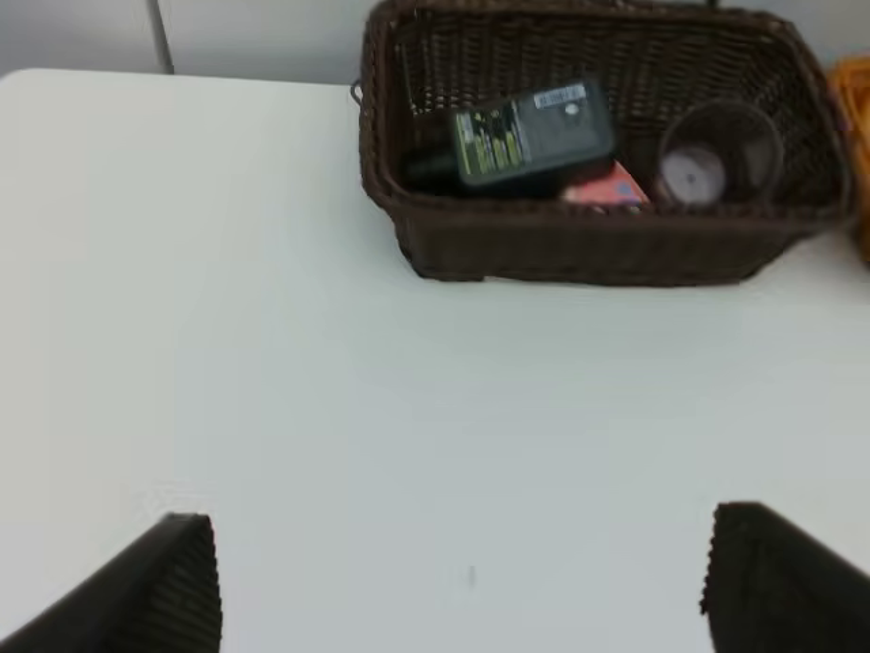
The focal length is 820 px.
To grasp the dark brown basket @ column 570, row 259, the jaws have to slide right.
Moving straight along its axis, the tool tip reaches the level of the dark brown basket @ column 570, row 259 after 391 mm.
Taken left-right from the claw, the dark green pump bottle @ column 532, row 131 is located 57 mm to the right.
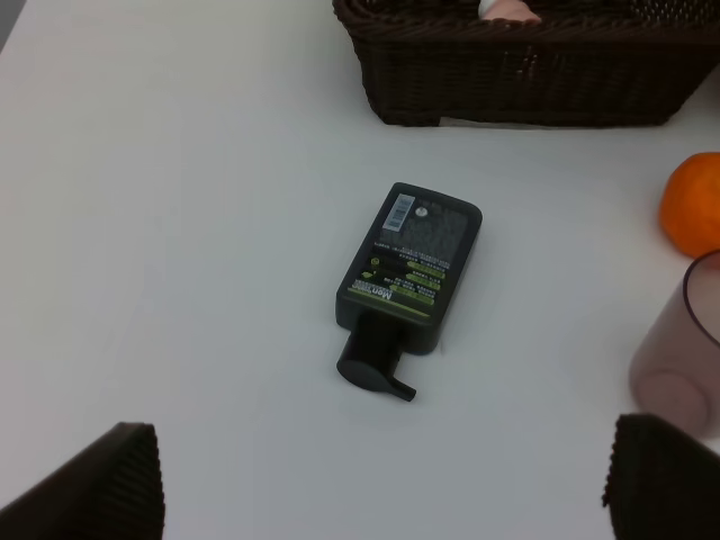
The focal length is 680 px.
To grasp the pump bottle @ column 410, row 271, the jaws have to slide right.
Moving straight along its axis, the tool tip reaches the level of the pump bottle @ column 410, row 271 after 282 mm.
